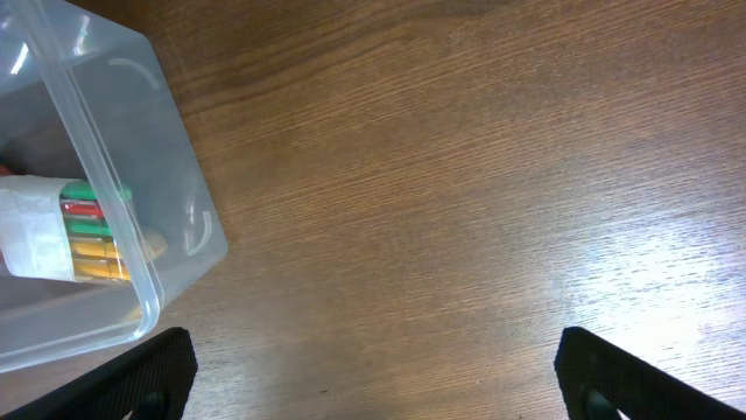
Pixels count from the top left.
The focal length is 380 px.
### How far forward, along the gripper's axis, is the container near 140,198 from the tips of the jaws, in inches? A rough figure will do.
Roughly 4 inches.

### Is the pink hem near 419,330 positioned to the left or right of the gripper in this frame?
This photo doesn't show any pink hem.

